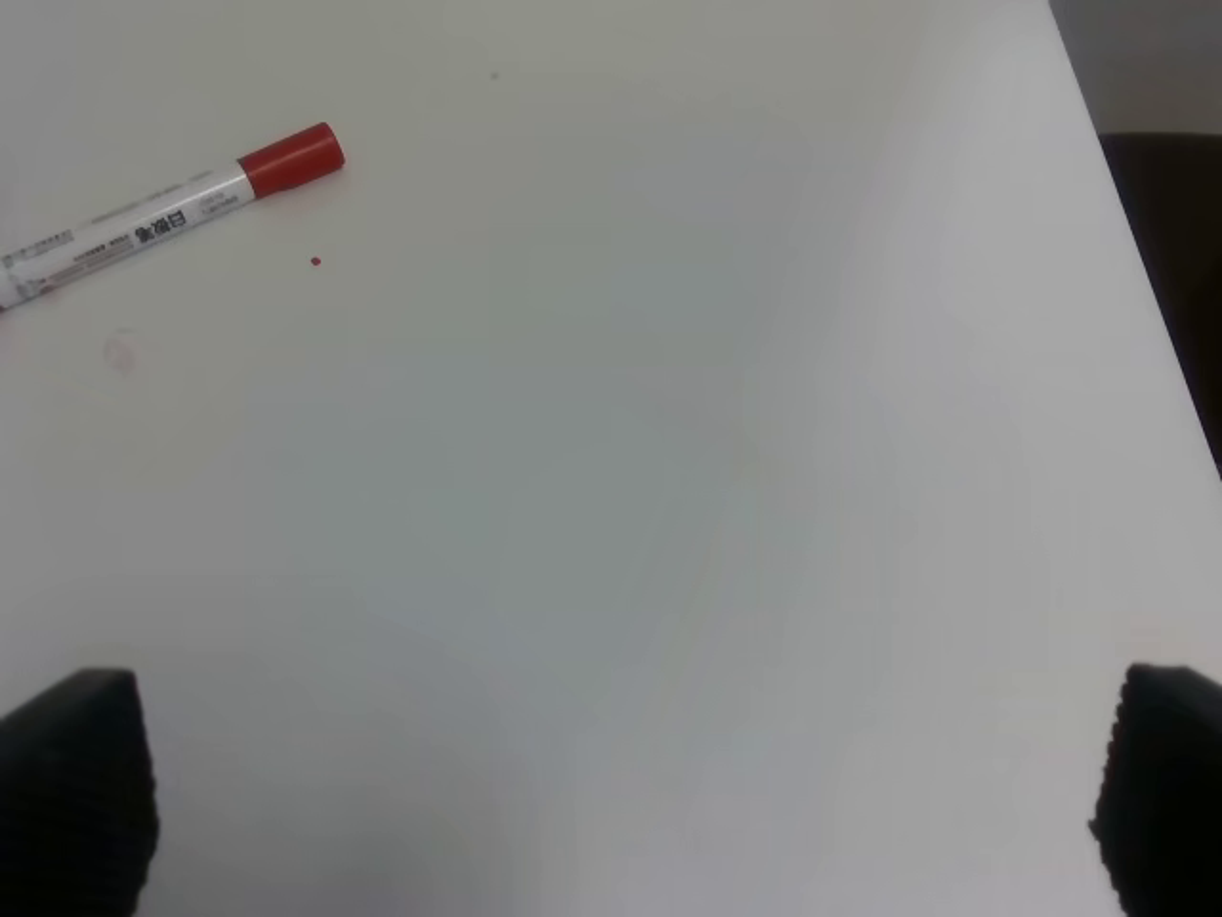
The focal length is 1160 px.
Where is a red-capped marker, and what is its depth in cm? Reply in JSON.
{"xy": [302, 157], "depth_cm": 41.8}
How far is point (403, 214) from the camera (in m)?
0.423
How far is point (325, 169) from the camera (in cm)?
42.3
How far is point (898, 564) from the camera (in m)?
0.357
